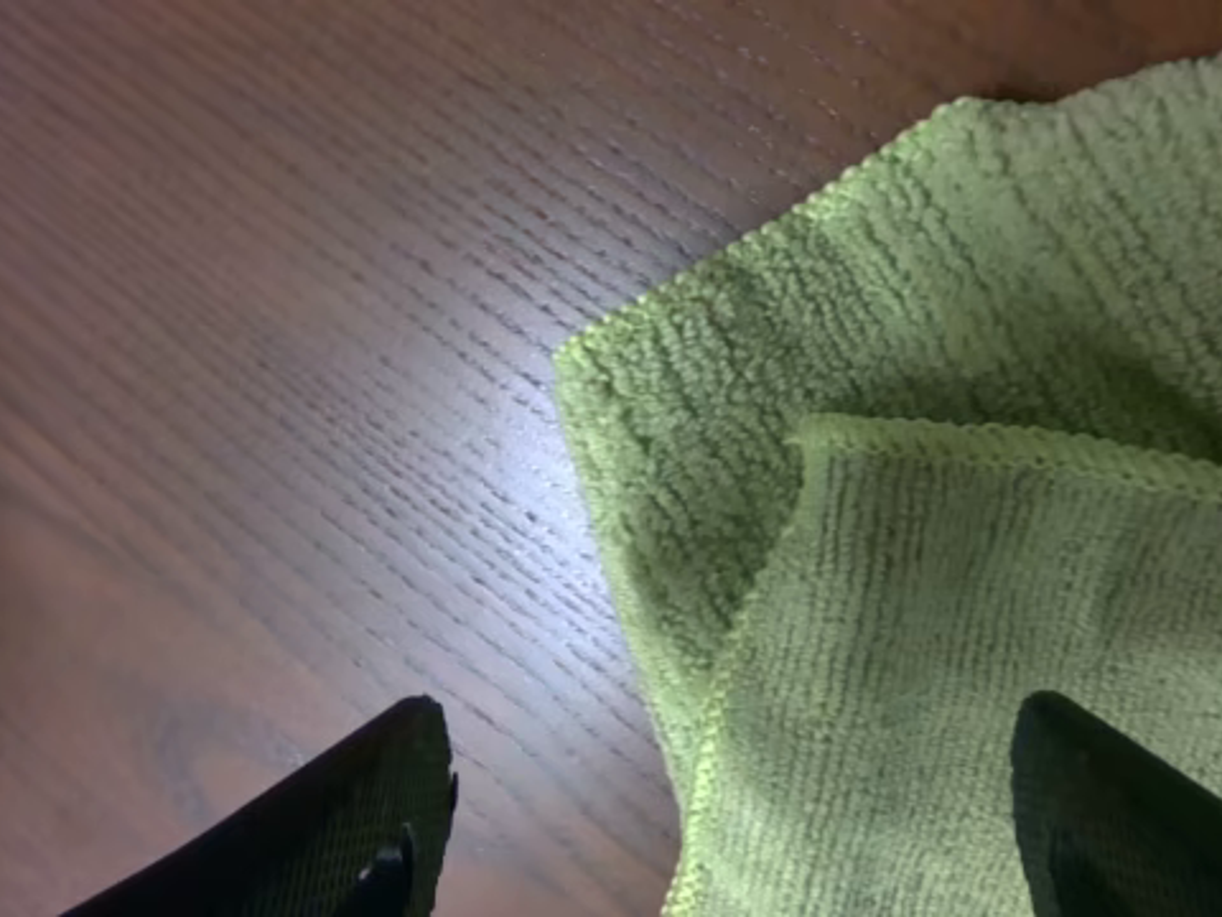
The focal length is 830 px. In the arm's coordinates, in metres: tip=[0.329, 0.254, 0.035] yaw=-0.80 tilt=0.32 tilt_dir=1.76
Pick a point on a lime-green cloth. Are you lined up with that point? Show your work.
Lime-green cloth: at (1070, 429)
Where the gripper would land: (774, 640)
Offset right in the picture ≈ 0.039 m
Offset up in the picture ≈ 0.033 m
Picture right, in the arm's axes = (cos(yaw), sin(yaw)) = (cos(-0.80), sin(-0.80)) = (0.697, -0.717)
Picture up, in the arm's axes = (-sin(yaw), cos(yaw)) = (0.717, 0.697)
Move = offset right × picture right + offset up × picture up = 0.039 × (0.697, -0.717) + 0.033 × (0.717, 0.697) = (0.051, -0.005) m
Goal = tip + move = (0.329, 0.254) + (0.051, -0.005) = (0.380, 0.249) m
Length of the move = √(0.051² + (-0.005)²) = 0.051 m
Lined up (within 0.02 m)? 0.051 ≥ 0.02, so no
